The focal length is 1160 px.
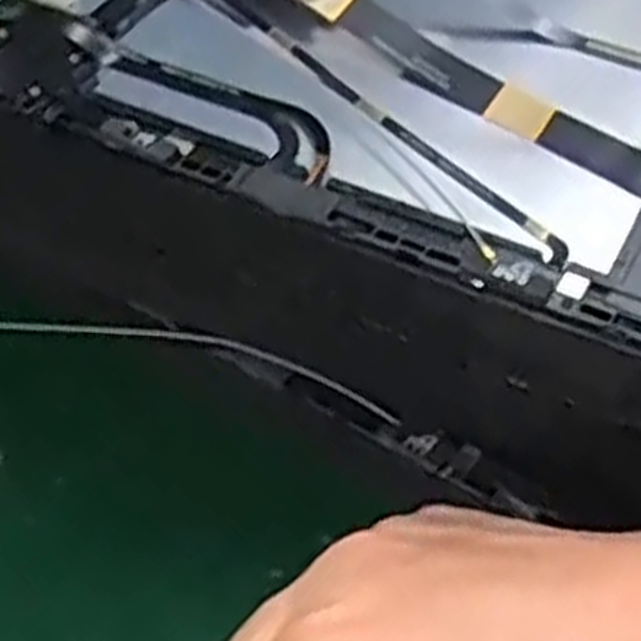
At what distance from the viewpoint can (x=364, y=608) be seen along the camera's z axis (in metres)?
0.205

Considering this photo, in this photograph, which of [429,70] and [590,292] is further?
[429,70]

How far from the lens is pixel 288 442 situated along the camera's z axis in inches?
12.24

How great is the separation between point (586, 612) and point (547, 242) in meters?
0.081

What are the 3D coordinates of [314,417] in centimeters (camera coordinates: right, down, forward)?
(-0.1, 2.5, 31.1)

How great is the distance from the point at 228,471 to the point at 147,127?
9.6cm

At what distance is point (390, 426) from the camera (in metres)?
0.304

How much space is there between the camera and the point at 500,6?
293 millimetres

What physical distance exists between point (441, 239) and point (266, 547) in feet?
0.337

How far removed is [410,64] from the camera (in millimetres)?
283

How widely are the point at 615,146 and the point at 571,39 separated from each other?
0.041 meters

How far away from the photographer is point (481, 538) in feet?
0.724

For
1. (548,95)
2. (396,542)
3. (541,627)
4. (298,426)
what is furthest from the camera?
(298,426)

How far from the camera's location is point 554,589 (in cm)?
20.0

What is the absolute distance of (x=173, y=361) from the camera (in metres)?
0.331

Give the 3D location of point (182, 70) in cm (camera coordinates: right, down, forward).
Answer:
(-3.3, -6.1, 28.4)

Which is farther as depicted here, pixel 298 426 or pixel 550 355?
pixel 298 426

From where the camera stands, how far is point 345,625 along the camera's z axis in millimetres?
203

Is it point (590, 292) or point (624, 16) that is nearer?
point (590, 292)

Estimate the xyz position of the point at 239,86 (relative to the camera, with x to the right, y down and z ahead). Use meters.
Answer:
(-0.019, -0.056, 0.279)

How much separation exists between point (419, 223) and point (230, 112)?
0.190 feet

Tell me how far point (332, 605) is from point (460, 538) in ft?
0.094

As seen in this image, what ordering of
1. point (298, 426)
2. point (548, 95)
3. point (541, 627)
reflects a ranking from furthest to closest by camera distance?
point (298, 426), point (548, 95), point (541, 627)
